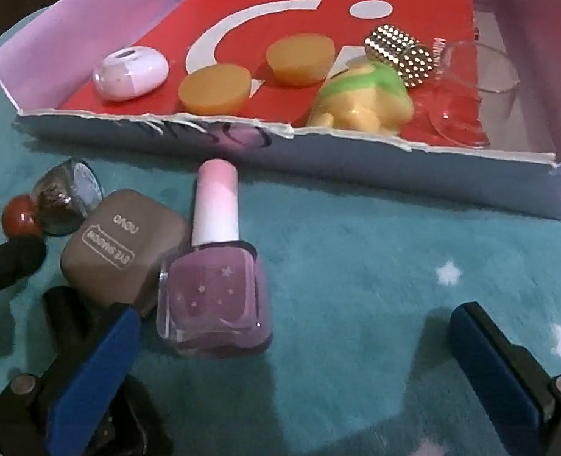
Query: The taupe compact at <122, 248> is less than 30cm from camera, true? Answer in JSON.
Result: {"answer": true}
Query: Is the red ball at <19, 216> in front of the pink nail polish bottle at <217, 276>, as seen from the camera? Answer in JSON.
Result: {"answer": false}
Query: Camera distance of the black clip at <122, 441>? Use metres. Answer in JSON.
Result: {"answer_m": 0.093}
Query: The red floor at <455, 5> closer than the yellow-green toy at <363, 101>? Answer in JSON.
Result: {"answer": false}
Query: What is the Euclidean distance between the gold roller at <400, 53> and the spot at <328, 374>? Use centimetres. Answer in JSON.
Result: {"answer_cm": 14.8}
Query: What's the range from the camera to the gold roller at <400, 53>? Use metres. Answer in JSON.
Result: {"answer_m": 0.162}
